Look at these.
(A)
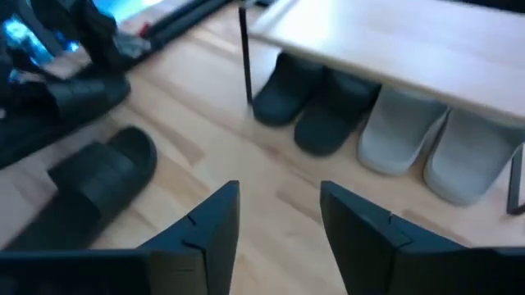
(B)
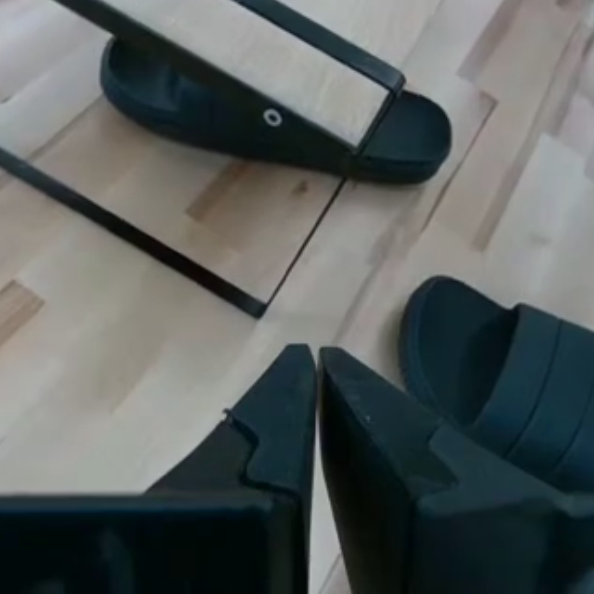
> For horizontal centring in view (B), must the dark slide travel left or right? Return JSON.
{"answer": "left"}
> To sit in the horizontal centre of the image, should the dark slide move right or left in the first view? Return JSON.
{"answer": "right"}
